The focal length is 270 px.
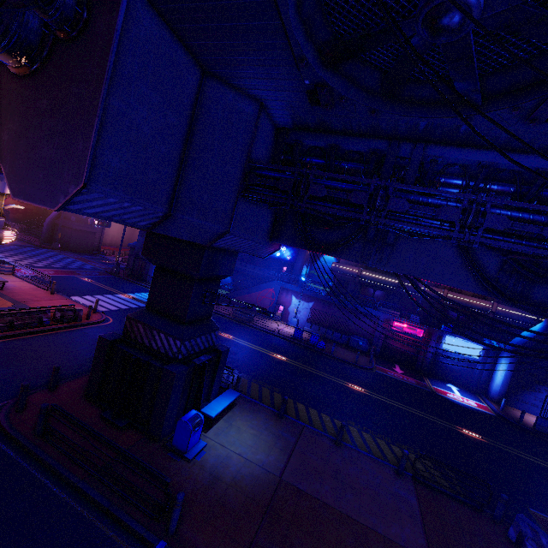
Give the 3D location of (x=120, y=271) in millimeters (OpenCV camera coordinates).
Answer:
(-21281, -415, 37938)

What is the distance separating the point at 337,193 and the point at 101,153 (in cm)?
651

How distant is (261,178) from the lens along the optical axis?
9.62 m

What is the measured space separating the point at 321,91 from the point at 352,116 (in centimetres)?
351

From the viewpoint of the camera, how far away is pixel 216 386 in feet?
43.8

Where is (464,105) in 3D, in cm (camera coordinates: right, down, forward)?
(394, -348, 567)

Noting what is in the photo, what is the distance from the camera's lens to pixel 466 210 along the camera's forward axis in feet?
25.2

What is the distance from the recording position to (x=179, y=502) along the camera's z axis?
705 centimetres

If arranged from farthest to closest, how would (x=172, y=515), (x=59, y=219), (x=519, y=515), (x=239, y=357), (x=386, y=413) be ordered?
(x=59, y=219)
(x=239, y=357)
(x=386, y=413)
(x=519, y=515)
(x=172, y=515)

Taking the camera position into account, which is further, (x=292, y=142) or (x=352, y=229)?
(x=352, y=229)

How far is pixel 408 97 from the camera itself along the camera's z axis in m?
6.09

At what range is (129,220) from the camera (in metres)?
8.27

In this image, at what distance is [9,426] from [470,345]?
33657 millimetres

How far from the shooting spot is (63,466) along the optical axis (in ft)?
26.9

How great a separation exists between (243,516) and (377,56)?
40.1 ft

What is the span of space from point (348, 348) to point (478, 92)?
27508mm

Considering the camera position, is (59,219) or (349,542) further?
(59,219)

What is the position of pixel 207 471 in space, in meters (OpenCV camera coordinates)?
(-2.27, 6.75, 9.37)

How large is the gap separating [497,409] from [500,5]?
29446 mm

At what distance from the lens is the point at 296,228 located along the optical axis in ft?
42.9

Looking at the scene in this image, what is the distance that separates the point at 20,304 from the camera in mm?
18500

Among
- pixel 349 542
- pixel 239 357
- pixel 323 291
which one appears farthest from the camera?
pixel 323 291

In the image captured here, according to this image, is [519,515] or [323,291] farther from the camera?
[323,291]
